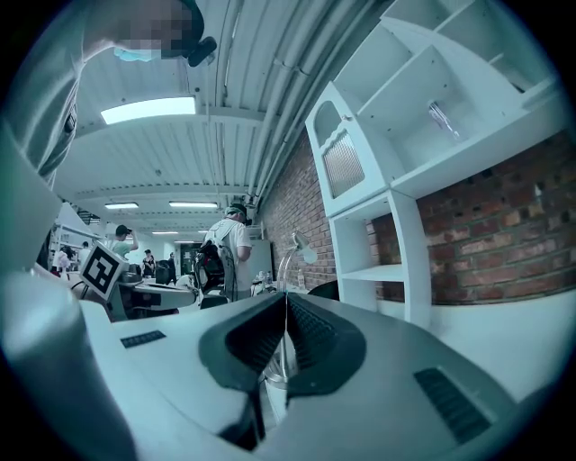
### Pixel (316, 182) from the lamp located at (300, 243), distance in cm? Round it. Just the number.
90

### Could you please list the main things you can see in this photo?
In view are a gripper, a cabinet with shelves, a brick wall, several people, desks, ceiling lights, pipes and a black-and-white square marker.

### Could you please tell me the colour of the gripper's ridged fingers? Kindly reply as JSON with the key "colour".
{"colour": "black"}

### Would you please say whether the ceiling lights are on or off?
The ceiling lights are on.

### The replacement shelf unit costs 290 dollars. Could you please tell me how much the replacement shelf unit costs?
The replacement shelf unit costs 290 dollars.

